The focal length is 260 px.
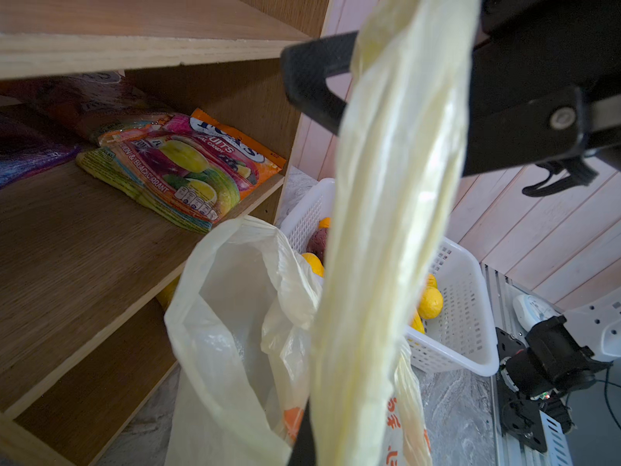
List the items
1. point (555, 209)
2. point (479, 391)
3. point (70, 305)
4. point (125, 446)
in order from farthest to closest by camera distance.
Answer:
point (555, 209) → point (479, 391) → point (125, 446) → point (70, 305)

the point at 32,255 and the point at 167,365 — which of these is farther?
the point at 167,365

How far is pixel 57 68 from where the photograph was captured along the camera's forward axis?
9.5 centimetres

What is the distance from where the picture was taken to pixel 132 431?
27.5 cm

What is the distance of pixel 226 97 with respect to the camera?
1.121ft

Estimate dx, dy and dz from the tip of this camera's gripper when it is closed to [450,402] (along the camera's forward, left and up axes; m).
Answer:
(0.297, -0.216, -0.196)

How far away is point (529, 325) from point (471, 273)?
216 mm

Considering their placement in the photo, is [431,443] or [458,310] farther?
[458,310]

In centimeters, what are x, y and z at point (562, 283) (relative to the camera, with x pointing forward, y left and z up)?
(63.5, -65.9, -12.2)

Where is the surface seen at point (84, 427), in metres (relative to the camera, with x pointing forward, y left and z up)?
(0.253, 0.211, -0.170)

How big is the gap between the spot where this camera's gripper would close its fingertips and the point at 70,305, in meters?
0.184

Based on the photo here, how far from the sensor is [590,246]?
574 millimetres

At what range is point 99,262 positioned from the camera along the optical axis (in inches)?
8.09

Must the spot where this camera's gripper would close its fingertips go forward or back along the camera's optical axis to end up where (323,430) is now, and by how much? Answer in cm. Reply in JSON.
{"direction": "back", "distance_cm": 2.5}

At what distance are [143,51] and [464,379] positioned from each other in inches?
21.55

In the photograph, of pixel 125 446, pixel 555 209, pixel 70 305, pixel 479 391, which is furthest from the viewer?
pixel 555 209

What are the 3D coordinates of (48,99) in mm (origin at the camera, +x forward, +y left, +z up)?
(282, 260, 124)

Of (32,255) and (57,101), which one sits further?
(57,101)

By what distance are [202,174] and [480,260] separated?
74.8cm

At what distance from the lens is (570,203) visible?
559 millimetres

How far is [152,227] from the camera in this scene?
241mm

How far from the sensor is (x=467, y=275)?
0.482 m

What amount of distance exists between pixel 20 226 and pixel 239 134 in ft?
0.726

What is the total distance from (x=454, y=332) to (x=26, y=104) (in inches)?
24.39

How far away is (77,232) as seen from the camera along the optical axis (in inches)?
8.57

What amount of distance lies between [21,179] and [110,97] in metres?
0.128

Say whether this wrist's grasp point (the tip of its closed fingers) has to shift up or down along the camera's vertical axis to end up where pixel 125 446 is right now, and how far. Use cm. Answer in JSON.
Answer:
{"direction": "down", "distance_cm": 14.5}
